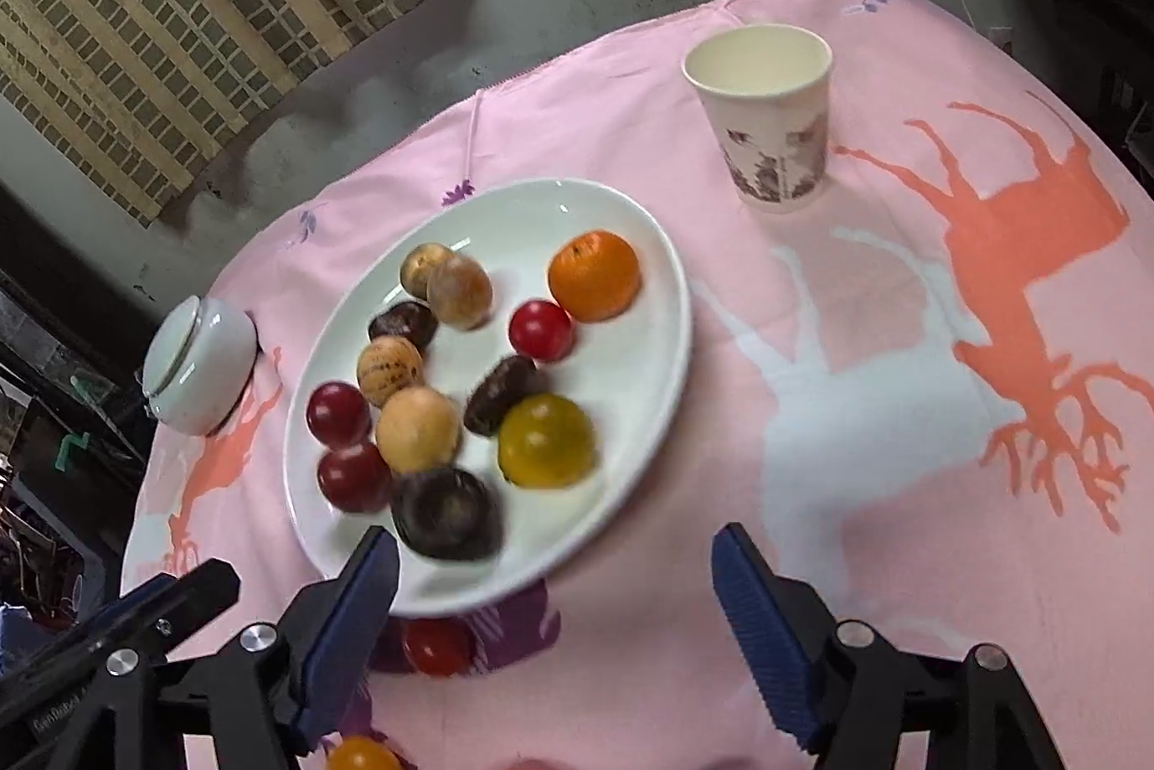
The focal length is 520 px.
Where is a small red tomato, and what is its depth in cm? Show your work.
Position in the image: (538, 326)
Endpoints: (508, 330), (573, 330)
Size in the image = 573 - 508 = 65 px
Physical size: about 3.1 cm
Distance = focal length * physical size / size in the image = 520 * 3.1 / 65 = 24.8 cm
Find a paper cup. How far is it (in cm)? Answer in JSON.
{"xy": [766, 106], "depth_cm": 17.8}
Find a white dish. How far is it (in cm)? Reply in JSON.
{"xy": [627, 368], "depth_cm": 24.0}
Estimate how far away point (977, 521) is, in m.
0.139
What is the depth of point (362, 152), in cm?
91.8
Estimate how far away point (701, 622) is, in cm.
18.0
